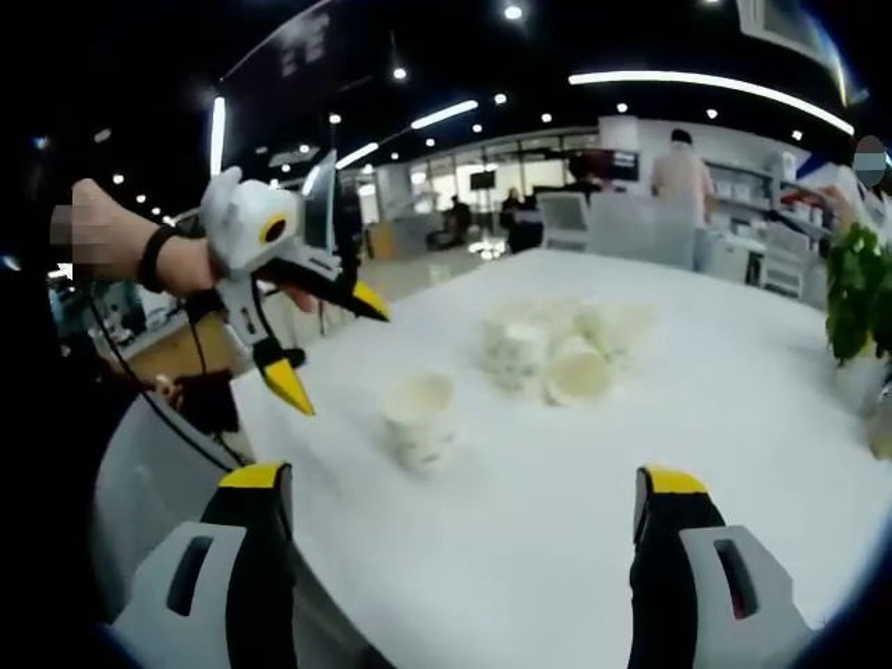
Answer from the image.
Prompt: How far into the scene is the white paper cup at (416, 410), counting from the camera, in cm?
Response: 24.0 cm

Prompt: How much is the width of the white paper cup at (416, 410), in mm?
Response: 58 mm

